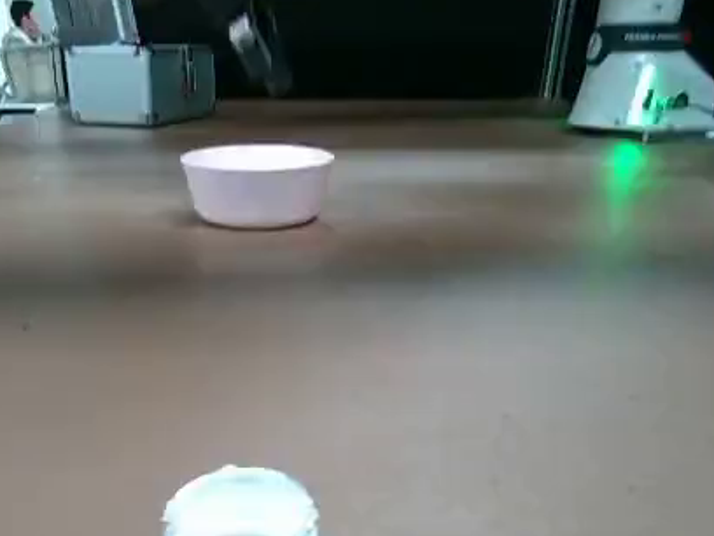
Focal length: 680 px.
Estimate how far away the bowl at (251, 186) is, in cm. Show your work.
True size ≈ 10.4 cm
Edge pixels: (189, 186), (326, 186)
Size in pixels = 326 - 189 = 137 px
Distance from the camera = focal length × true size / size in pixels = 680 × 10.4 / 137 = 51.6 cm
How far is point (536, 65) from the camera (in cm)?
162.4
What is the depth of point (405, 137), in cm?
97.9
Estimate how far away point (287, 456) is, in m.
0.238
